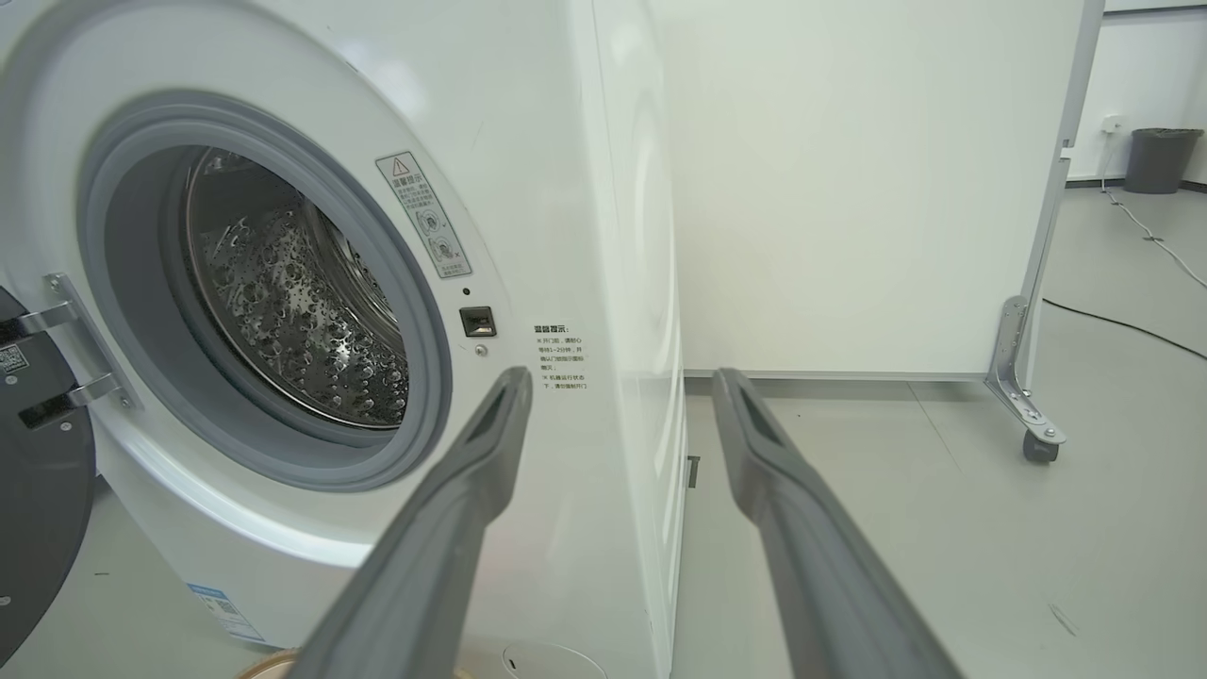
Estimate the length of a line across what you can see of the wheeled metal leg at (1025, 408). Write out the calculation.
Actual span ≈ 27.3 cm
Endpoints: (1000, 318), (1040, 462)
Span in pixels = sqrt((1040 - 1000)^2 + (462 - 318)^2) = 149 px
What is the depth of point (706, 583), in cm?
65.5
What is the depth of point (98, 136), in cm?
31.8
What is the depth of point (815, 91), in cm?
75.2
